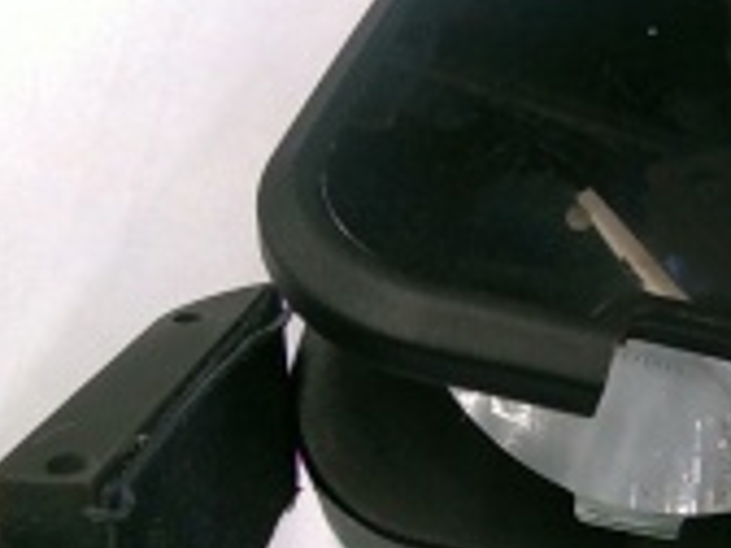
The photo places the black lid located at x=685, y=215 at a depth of 0.077 meters.
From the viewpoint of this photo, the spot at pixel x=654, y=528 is 0.074 meters away.
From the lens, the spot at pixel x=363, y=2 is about 0.234 meters away.
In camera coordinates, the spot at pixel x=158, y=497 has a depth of 0.076 meters.
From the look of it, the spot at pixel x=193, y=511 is 0.082 meters from the camera.
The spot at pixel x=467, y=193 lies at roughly 0.079 meters from the camera.
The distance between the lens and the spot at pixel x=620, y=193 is 0.079 meters.
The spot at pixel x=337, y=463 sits 0.081 meters from the camera.
